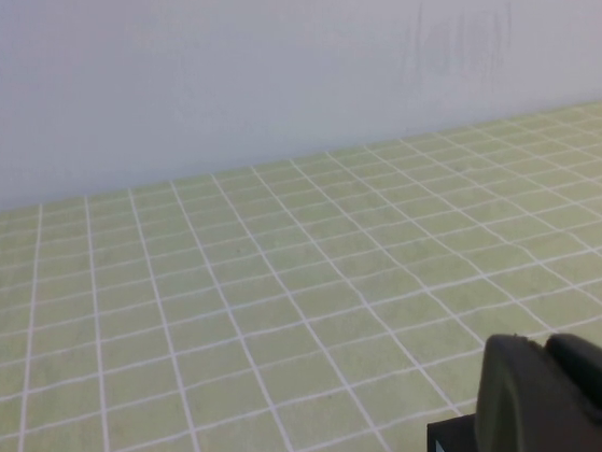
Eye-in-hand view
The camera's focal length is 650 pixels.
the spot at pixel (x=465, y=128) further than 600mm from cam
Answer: Yes
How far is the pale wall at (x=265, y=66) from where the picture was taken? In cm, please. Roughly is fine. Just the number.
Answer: 77
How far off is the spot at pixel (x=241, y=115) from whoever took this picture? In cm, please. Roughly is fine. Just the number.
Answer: 79
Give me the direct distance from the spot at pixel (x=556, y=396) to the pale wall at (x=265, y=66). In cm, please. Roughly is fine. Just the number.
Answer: 72
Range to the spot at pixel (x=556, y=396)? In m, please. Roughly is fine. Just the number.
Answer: 0.09
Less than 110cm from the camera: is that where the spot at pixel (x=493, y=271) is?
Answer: Yes
